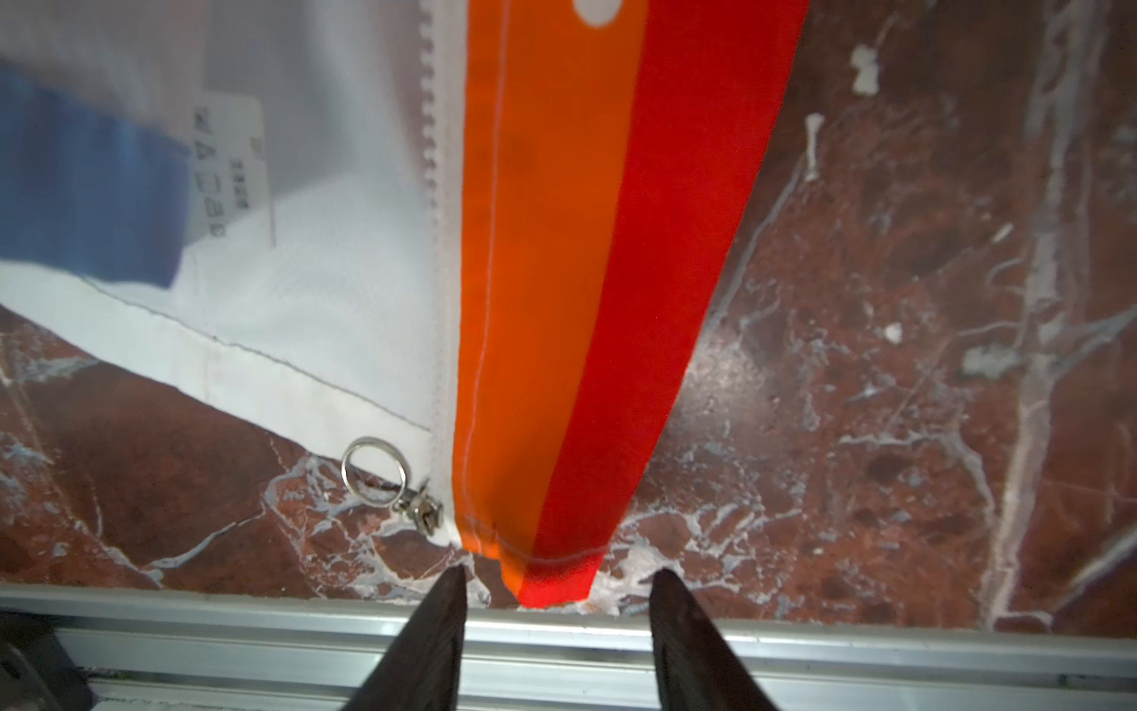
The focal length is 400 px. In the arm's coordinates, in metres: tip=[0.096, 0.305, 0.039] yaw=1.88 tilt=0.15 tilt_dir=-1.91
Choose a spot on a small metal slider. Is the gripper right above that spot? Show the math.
Small metal slider: at (416, 505)
Spot straight below the gripper: (557, 527)
Gap right in the image ~ -0.046 m
Gap up in the image ~ -0.006 m, after correcting for the viewing angle (in raw pixels, the point is above the landing spot)
Image right, in the arm's axes = (cos(yaw), sin(yaw)) = (cos(1.88), sin(1.88)) = (-0.304, 0.953)
Image up, in the arm's axes = (-sin(yaw), cos(yaw)) = (-0.953, -0.304)
Move = gap right * image right + gap up * image up = -0.046 * (-0.304, 0.953) + (-0.006) * (-0.953, -0.304) = (0.020, -0.042) m
New position = tip + move = (0.096, 0.305) + (0.020, -0.042) = (0.116, 0.263) m
Distance to move = sqrt(0.020**2 + (-0.042)**2) = 0.047 m
Lined up (within 0.02 m)? 0.047 >= 0.02, so no
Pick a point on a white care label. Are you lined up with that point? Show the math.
White care label: at (231, 205)
Spot straight below the gripper: (557, 527)
Gap right in the image ~ -0.080 m
Gap up in the image ~ 0.078 m
Image right, in the arm's axes = (cos(yaw), sin(yaw)) = (cos(1.88), sin(1.88)) = (-0.304, 0.953)
Image up, in the arm's axes = (-sin(yaw), cos(yaw)) = (-0.953, -0.304)
Move = gap right * image right + gap up * image up = -0.080 * (-0.304, 0.953) + 0.078 * (-0.953, -0.304) = (-0.050, -0.100) m
New position = tip + move = (0.096, 0.305) + (-0.050, -0.100) = (0.046, 0.205) m
Distance to move = sqrt((-0.050)**2 + (-0.100)**2) = 0.112 m
Lined up (within 0.02 m)? 0.112 >= 0.02, so no
